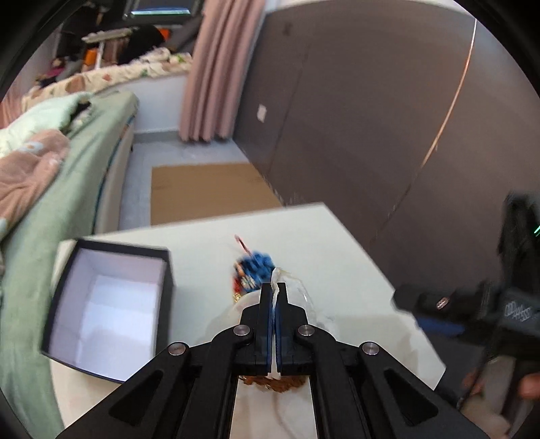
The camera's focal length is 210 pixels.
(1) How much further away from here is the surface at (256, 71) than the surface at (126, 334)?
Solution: Depth-wise, the surface at (256, 71) exceeds the surface at (126, 334) by 96.3 cm.
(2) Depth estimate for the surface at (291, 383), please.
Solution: The picture puts the surface at (291, 383) at a depth of 13.5 cm.
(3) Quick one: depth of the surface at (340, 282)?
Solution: In camera coordinates, the surface at (340, 282) has a depth of 25.8 cm.
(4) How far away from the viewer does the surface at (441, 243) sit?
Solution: The range from the camera to the surface at (441, 243) is 44.1 cm.
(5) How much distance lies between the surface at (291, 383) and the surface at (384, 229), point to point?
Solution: From the surface at (291, 383) to the surface at (384, 229) it is 61.1 cm.
